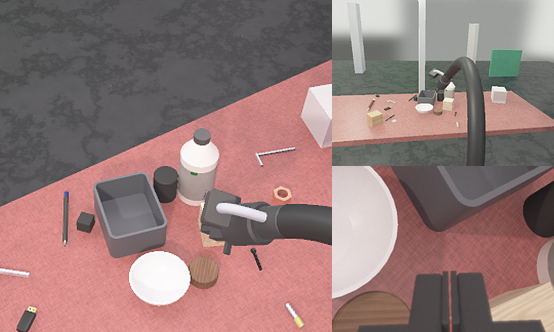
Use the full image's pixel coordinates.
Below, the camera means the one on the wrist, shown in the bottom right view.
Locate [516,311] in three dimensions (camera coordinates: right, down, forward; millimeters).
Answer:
(48, 40, 214)

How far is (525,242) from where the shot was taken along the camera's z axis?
30.2 cm

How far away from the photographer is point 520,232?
30.3cm

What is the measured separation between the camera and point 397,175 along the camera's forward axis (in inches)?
10.42

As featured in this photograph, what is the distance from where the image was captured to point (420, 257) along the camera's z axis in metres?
0.259

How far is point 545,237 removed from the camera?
310 millimetres

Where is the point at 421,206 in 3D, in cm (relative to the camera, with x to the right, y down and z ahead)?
(-1.7, -3.3, 25.8)

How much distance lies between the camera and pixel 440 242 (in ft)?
0.881

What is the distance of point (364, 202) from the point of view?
0.777 feet

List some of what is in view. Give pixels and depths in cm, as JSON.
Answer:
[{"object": "cylinder", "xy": [364, 314], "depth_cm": 21.1}]

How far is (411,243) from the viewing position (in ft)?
0.850
